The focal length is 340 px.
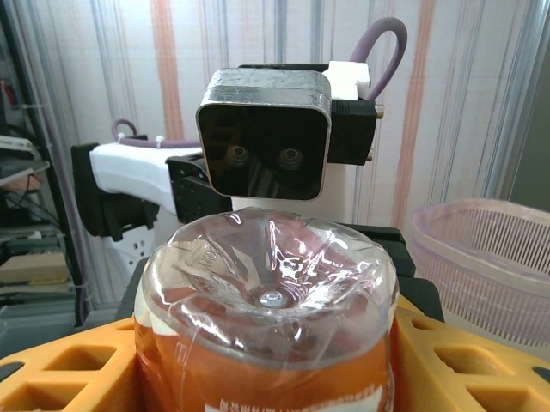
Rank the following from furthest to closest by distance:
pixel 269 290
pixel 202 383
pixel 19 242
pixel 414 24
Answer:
1. pixel 19 242
2. pixel 414 24
3. pixel 269 290
4. pixel 202 383

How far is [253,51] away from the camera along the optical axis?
26.58 inches

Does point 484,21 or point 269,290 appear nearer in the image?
point 269,290

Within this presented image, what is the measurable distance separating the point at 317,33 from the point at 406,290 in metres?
0.673

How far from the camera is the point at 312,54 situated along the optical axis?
690 millimetres

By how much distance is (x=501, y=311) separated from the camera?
433 mm

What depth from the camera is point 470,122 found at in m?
0.780

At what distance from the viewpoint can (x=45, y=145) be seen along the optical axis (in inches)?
26.18

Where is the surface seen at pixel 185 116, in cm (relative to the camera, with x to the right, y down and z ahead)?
(-18.3, -18.3, 70.6)

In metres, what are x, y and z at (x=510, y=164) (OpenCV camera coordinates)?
(0.571, -0.095, 0.807)

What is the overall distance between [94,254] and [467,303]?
2.480 feet

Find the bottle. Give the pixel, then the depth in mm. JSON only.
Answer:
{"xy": [267, 300], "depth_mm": 69}

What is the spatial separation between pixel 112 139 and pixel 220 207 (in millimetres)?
574

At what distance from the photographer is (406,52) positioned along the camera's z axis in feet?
2.328

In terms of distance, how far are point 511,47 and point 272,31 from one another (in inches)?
20.50

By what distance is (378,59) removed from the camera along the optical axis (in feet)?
2.321

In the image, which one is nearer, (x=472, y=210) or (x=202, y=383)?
(x=202, y=383)

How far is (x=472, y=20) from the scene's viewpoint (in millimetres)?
699
